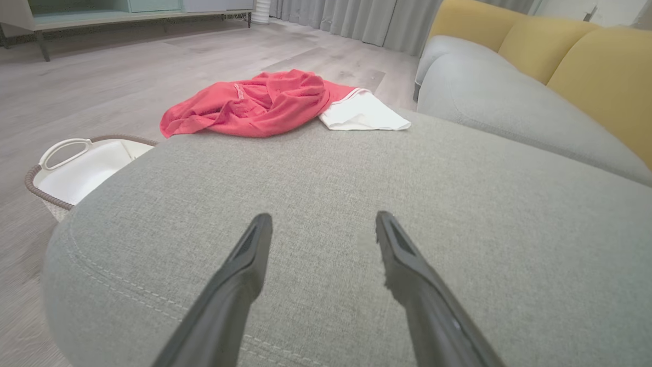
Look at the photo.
lens-to-pixel <323, 195> distance - 0.25 metres
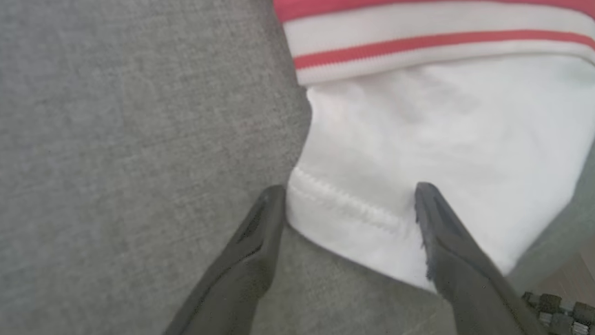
lens-to-pixel <351, 143> distance - 0.10 metres
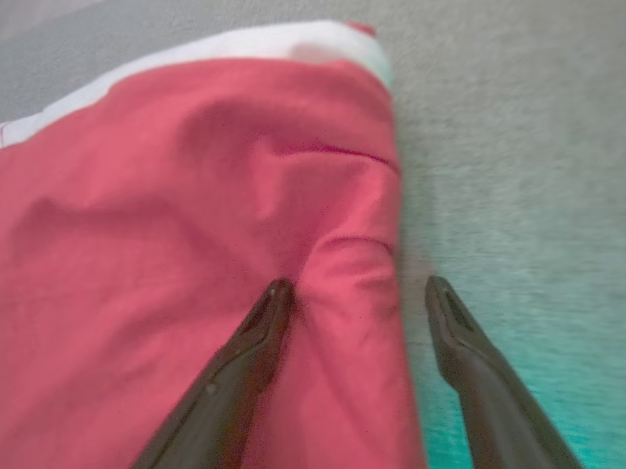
lens-to-pixel <317, 213> distance - 0.10 metres
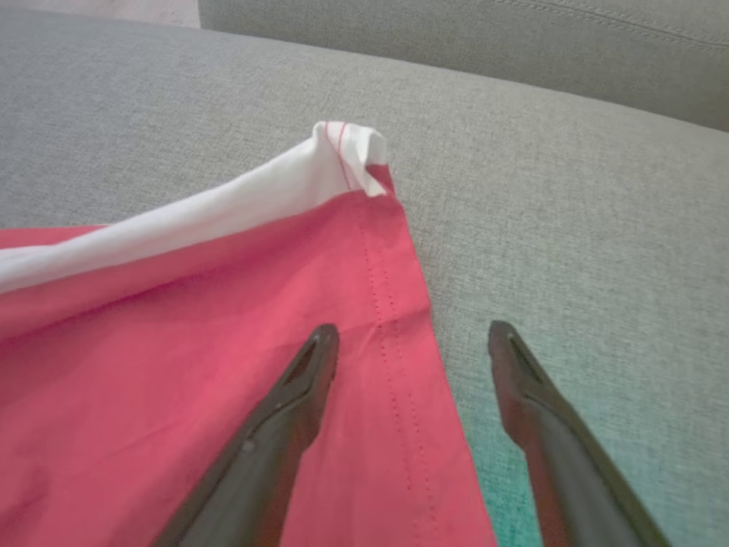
lens-to-pixel <79, 406> distance - 0.11 metres
